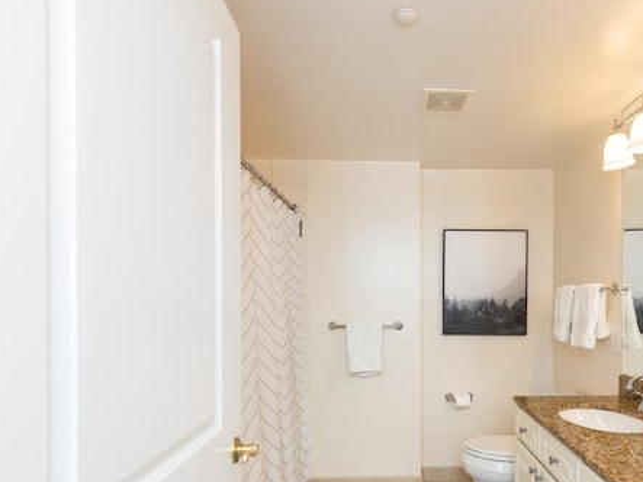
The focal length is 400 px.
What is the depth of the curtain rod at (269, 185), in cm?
205.6
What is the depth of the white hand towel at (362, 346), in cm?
276.0
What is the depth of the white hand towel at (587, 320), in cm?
225.2
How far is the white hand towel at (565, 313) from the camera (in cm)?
256.1
